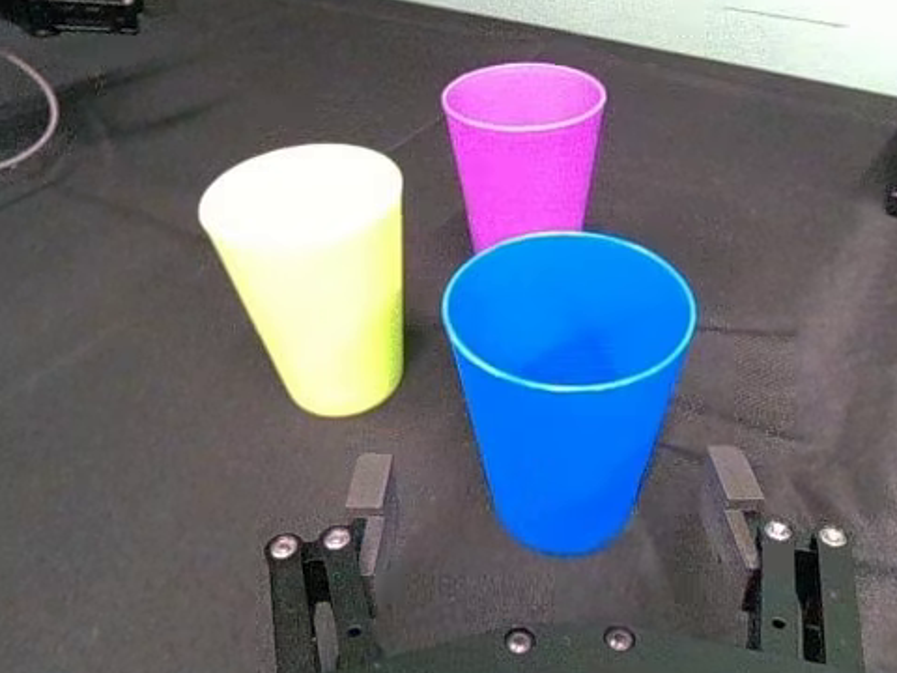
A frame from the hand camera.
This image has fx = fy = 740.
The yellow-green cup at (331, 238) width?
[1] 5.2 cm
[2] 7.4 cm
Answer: [1] 5.2 cm
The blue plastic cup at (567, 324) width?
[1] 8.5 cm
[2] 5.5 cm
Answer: [2] 5.5 cm
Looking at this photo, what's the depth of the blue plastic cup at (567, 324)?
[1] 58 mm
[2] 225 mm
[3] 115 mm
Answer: [2] 225 mm
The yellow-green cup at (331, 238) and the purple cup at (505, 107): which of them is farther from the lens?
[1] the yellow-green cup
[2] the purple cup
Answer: [2] the purple cup
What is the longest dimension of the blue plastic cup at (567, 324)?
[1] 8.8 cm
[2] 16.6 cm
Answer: [1] 8.8 cm
